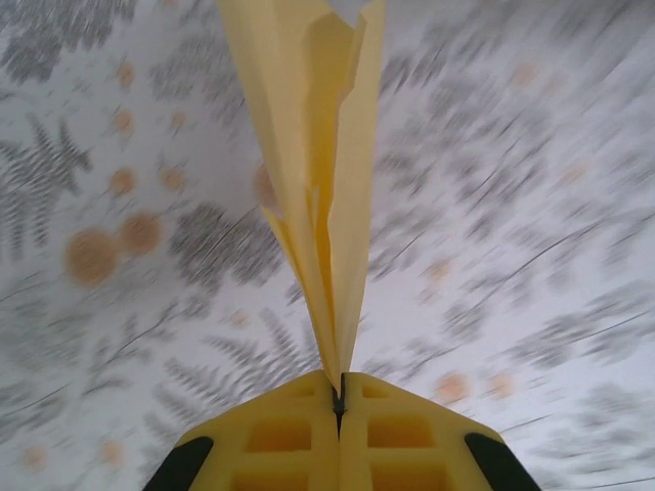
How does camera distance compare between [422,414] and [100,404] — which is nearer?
[422,414]

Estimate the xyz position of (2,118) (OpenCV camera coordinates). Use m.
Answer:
(-0.246, -0.096, 0.295)

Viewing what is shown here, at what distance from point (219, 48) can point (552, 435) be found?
32.1 cm

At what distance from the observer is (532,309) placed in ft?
0.757

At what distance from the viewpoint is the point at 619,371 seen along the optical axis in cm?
22.1

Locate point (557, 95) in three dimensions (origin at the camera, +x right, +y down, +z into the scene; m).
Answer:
(0.136, -0.091, 0.238)

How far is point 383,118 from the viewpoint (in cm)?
25.2

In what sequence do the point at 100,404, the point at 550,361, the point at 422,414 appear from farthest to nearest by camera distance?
the point at 100,404 > the point at 550,361 > the point at 422,414

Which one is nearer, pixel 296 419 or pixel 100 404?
pixel 296 419

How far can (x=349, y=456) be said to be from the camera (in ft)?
0.190

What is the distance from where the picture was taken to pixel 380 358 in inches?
9.50

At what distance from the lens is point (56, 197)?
0.283 meters

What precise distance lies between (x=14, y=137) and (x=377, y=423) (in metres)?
0.348

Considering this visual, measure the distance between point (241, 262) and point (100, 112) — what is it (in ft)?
0.502

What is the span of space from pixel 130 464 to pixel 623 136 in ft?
1.210

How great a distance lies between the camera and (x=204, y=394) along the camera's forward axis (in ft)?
0.840

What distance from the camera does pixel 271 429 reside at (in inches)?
2.78

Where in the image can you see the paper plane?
(317, 175)
